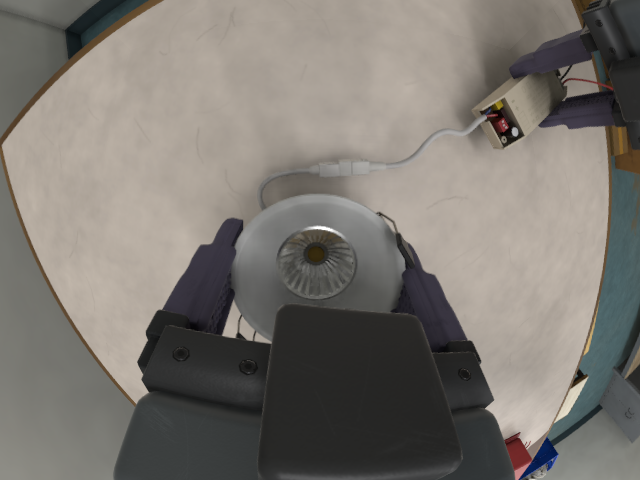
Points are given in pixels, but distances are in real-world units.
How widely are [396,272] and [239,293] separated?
3.07 inches

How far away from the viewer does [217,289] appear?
0.327 feet

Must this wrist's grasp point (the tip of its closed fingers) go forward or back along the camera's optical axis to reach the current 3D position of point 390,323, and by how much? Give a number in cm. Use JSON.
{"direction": "back", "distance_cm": 10.4}

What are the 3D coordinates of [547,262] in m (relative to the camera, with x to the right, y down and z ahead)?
(0.274, 0.027, 0.260)

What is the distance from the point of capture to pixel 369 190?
0.739ft

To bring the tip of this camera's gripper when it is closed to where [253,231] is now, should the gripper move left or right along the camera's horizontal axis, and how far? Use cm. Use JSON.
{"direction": "left", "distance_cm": 2.8}

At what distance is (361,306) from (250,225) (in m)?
0.076

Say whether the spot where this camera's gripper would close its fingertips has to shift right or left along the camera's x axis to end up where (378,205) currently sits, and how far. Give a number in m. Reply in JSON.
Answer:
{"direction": "right", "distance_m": 0.050}

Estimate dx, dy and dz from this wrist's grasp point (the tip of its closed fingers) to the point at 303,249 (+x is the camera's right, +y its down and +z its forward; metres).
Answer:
(-0.009, 0.000, 0.010)

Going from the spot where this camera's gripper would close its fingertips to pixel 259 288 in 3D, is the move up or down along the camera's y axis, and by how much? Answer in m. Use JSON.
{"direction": "down", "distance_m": 0.020}

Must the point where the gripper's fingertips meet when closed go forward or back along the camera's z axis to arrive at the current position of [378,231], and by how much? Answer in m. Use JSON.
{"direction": "back", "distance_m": 0.031}

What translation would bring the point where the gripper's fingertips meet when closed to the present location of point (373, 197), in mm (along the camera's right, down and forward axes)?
(46, -41, 69)

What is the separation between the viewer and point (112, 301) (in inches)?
9.83

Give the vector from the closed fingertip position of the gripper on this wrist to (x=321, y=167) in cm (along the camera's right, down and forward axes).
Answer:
(0.2, -5.5, 2.5)

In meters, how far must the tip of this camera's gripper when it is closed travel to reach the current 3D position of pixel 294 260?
0.017

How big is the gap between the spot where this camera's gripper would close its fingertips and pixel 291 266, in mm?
19

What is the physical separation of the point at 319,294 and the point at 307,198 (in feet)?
0.220

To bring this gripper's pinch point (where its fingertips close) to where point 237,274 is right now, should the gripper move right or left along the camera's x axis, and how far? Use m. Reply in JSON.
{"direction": "left", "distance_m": 0.038}

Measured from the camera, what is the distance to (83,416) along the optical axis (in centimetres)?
44.9

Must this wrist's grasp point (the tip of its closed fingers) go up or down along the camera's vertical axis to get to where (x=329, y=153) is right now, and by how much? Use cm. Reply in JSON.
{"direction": "up", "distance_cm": 7.4}
